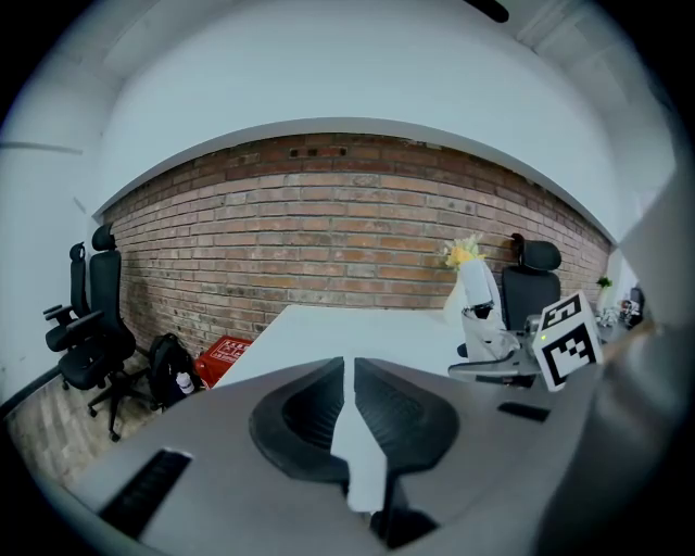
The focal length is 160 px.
> what's the real distance the surface at (400, 351) to the surface at (454, 143)
A. 75.0 centimeters
B. 164.8 centimeters
A
> the depth at the surface at (454, 143)?
A. 23.7 centimeters
B. 44.8 centimeters
B
> Say how far the surface at (245, 391) is from the surface at (376, 407).
A. 15.5 centimeters
B. 22.5 centimeters
C. 7.3 centimeters
D. 10.7 centimeters
C
> is the surface at (376, 407) closer than 5 centimeters to the camera
A. Yes
B. No
B
